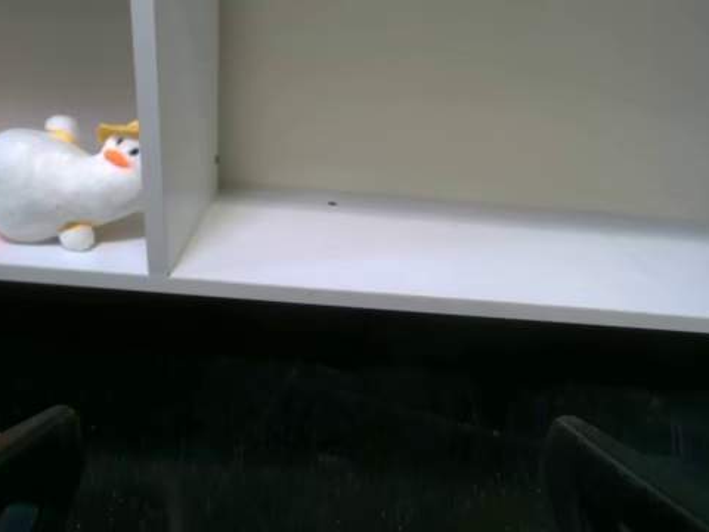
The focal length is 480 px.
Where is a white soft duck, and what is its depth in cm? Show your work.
Location: (55, 191)
Opposite edges: (15, 240), (23, 128)
Size in the image = √((23 − 15)² + (240 − 128)²) = 112 px
Real size ≈ 8.4 cm
Depth = focal length × real size ÷ size in the image = 480 × 8.4 ÷ 112 = 36.0 cm
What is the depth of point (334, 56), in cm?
45.9
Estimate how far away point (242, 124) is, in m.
0.49
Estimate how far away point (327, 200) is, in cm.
49.5
